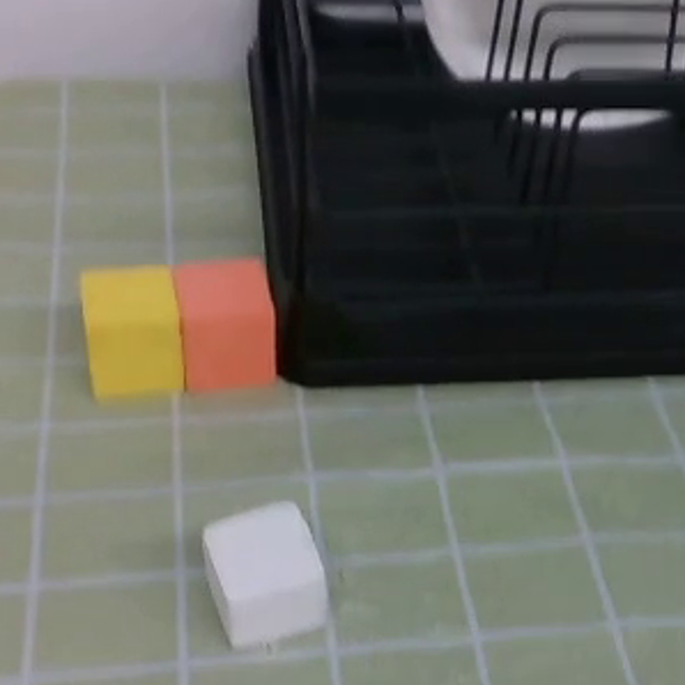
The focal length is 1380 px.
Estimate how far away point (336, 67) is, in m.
0.705
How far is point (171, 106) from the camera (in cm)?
70.8
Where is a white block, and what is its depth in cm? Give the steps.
Position in the image: (263, 564)
Endpoints: (245, 514), (287, 638)
Apparent span = sqrt((287 - 245)^2 + (638 - 514)^2) = 131 px
True span ≈ 4.3 cm
Distance = focal length * true span / apparent span = 1380 * 4.3 / 131 = 45.3 cm
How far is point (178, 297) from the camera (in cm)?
52.7
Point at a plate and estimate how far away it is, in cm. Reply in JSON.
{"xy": [591, 12], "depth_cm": 69.1}
